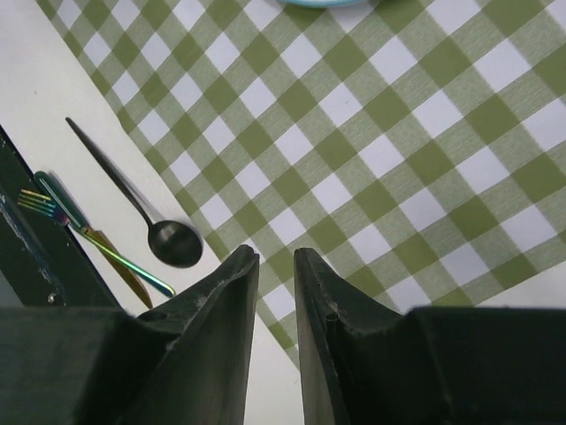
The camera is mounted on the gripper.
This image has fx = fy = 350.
**What's the lateral misalignment of the spoon handle at pixel [112, 173] relative to the jaws? Measure in centimeters. Roughly is fine. Spell it out.**
seventeen centimetres to the left

**Need to know: does aligning with the black spoon require a leftward move of the jaws? True or false?**
true

**How far away along the pointing direction is the black spoon from the gripper fingertips? Measure in centimeters. Roughly is fine. Spell it out.**
ten centimetres

**Would moving the gripper 40 centimetres in its pointing direction leave it still before the spoon handle at pixel [112, 173]? True or false?**
false

